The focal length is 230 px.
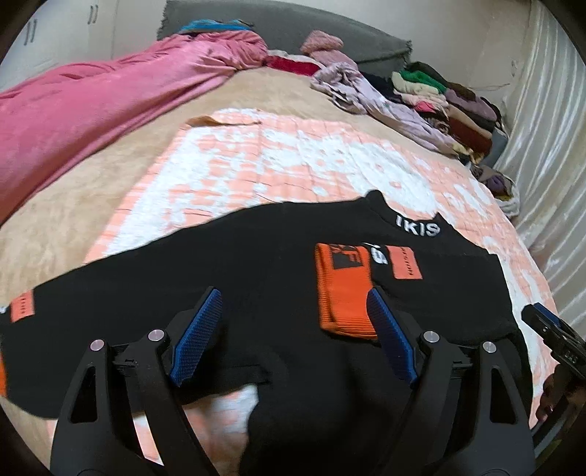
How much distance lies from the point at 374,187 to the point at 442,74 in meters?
2.232

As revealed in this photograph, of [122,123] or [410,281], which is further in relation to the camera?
[122,123]

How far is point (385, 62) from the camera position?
4.585ft

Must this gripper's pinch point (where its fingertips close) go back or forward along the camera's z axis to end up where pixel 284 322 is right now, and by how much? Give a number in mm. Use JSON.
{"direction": "forward", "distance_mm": 27}

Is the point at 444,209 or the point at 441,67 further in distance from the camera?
the point at 441,67

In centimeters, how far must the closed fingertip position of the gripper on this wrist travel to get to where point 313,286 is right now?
6.0

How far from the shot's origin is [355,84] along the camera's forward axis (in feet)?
2.569

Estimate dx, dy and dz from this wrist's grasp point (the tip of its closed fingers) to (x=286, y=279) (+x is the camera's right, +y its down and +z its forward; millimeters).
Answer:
(-5, 3, 52)

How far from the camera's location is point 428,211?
353 millimetres

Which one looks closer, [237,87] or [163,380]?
[163,380]

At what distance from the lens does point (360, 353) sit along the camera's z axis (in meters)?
0.155

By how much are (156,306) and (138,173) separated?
0.687 ft

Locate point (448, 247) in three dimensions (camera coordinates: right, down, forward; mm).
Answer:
(228, 21, 275)

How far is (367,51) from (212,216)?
6.528ft

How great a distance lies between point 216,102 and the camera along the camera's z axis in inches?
20.41

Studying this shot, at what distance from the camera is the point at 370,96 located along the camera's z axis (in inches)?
29.03

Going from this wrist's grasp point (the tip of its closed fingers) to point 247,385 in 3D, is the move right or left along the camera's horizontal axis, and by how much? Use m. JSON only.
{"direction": "left", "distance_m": 0.032}

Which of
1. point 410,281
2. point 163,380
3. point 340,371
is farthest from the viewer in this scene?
point 410,281

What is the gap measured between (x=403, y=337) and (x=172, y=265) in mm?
171

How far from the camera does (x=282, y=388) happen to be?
0.126 meters

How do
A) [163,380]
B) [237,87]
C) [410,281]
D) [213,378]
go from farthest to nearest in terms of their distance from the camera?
[237,87] > [410,281] > [213,378] > [163,380]

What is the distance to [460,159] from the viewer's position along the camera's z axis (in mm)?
1334

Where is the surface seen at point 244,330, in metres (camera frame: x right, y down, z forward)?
(-0.033, 0.066, 0.142)

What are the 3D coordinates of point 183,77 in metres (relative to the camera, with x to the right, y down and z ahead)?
(-0.300, -0.427, 0.456)

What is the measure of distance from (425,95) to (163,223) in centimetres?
180.4

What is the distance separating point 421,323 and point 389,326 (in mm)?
138

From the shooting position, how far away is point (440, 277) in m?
0.231
